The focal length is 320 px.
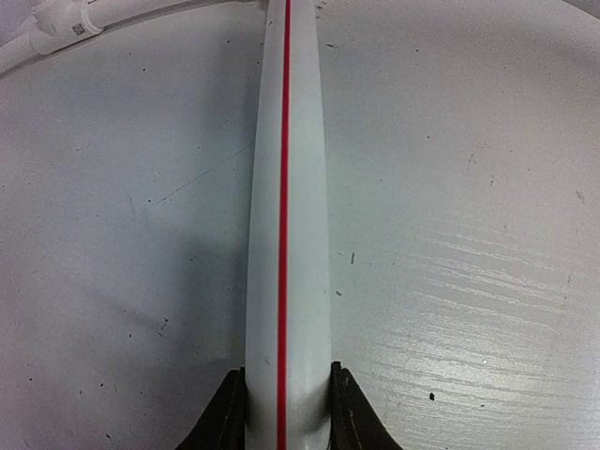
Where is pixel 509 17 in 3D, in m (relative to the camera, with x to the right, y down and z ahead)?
(0.148, -0.138, 0.152)

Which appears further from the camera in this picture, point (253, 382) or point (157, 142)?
point (157, 142)

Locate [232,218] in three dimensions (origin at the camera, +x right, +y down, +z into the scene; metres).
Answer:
(-0.022, 0.000, 0.120)

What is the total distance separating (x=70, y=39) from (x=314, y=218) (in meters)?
0.254

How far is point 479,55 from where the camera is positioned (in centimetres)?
13.9

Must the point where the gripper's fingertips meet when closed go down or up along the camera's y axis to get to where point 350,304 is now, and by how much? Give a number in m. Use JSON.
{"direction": "up", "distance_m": 0.023}

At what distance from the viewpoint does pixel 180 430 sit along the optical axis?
93 millimetres

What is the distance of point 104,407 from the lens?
0.317ft

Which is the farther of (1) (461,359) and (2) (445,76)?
(2) (445,76)

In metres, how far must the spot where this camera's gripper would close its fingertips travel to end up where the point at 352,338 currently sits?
0.024

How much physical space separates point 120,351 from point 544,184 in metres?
0.190

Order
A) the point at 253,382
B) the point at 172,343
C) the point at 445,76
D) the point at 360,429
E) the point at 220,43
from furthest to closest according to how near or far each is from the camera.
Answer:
the point at 220,43, the point at 445,76, the point at 172,343, the point at 253,382, the point at 360,429

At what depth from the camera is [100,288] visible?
115 millimetres

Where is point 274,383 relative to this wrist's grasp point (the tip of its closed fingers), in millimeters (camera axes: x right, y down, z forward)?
(-5, -6, -12)

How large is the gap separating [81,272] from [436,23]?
0.228m

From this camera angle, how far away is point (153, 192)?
128 mm

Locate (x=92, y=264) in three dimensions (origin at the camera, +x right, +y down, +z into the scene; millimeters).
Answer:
(-87, 20, 119)

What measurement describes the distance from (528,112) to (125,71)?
0.227 m

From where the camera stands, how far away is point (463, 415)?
0.275 feet

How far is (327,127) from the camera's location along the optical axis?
0.130m

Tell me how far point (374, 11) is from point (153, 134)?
0.472 ft

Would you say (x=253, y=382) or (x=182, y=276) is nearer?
(x=253, y=382)

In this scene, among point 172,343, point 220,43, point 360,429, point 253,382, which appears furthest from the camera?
point 220,43

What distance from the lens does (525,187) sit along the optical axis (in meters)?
0.110

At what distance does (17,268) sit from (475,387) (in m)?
0.213

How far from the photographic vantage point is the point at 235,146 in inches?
5.18

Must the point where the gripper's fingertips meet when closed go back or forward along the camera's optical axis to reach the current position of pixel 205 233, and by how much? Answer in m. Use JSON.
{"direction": "forward", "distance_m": 0.025}
